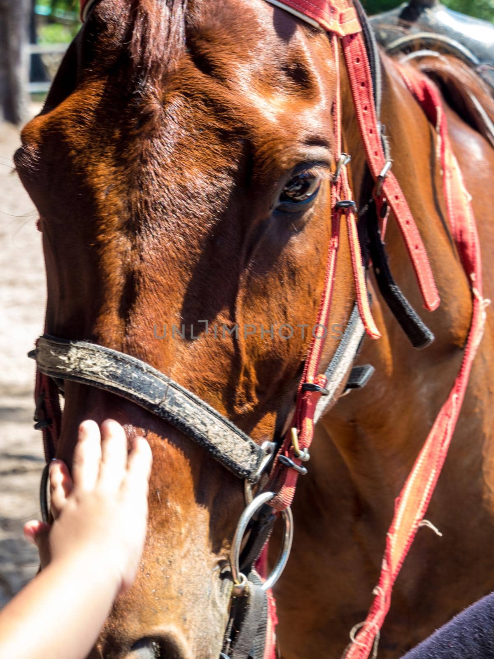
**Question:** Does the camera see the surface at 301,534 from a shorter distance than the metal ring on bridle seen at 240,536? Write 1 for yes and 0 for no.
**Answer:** 0

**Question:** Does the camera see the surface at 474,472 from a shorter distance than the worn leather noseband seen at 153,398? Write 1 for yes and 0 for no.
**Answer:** 0

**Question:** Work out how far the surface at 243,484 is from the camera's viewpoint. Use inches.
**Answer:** 32

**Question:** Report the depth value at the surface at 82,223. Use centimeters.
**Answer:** 77

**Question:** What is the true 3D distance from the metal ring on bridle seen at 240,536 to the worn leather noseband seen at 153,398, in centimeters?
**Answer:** 14

